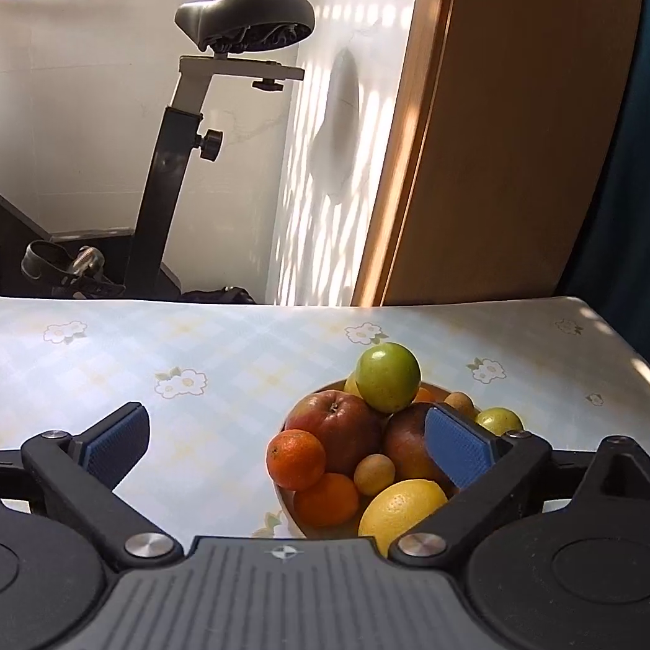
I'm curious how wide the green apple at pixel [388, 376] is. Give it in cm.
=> 4.5 cm
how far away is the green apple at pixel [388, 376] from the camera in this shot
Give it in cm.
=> 30.1 cm
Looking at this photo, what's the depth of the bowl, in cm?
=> 27.7 cm
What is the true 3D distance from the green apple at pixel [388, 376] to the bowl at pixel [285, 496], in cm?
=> 10.4 cm
